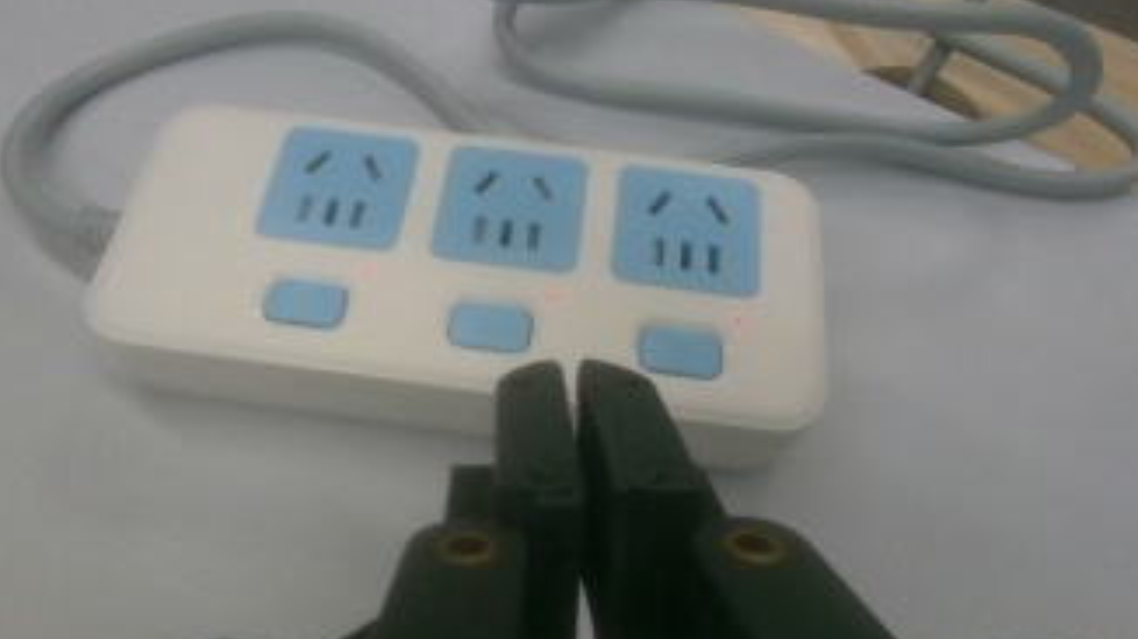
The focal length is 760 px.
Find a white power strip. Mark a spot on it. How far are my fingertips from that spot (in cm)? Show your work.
Where the fingertips would meet: pixel (561, 417), depth ≈ 11.2 cm
White power strip: pixel (350, 263), depth ≈ 17.4 cm
Forward = object depth - fingertip depth = 17.4 - 11.2 = 6.2 cm
Right of the fingertips ≈ -4.3 cm
Down from the fingertips ≈ -3.2 cm
Total distance = sqrt(forward^2 + right^2 + down^2) = sqrt(6.2^2 + (-4.3)^2 + (-3.2)^2) = 8.2 cm
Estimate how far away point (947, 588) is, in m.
0.174
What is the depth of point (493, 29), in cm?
23.3
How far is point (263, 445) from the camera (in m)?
0.186
